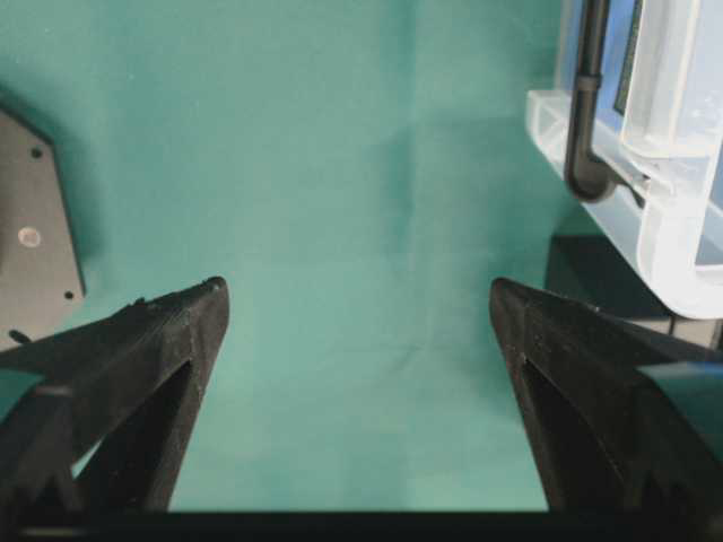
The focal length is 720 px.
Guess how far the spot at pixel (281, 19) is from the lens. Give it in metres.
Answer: 0.338 m
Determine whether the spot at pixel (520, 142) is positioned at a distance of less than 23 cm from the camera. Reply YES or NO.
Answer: NO
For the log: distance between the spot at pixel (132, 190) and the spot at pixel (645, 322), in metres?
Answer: 0.261 m
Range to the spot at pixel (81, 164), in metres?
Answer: 0.365 m
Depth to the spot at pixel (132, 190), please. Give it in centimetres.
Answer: 37.4 cm
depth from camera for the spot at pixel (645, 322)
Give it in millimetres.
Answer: 333 mm
